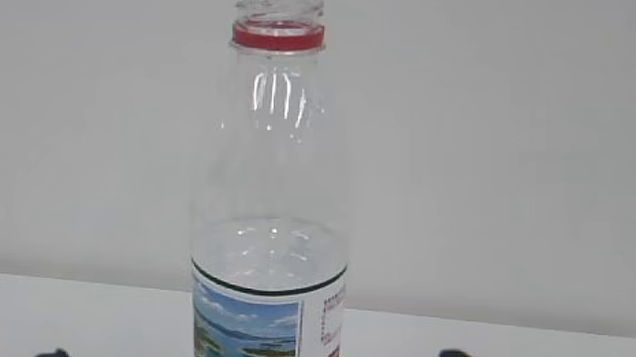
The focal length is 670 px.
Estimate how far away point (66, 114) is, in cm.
45.6
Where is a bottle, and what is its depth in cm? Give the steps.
Location: (270, 173)
Endpoints: (194, 256), (347, 259)
Size in pixels = sqrt((347 - 194)**2 + (259 - 256)**2) = 153 px
True size ~ 5.8 cm
Depth = focal length * true size / size in pixels = 670 * 5.8 / 153 = 25.4 cm
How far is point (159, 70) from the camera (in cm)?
43.2
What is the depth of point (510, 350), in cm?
42.9
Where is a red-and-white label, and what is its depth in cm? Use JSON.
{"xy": [267, 349], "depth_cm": 25.2}
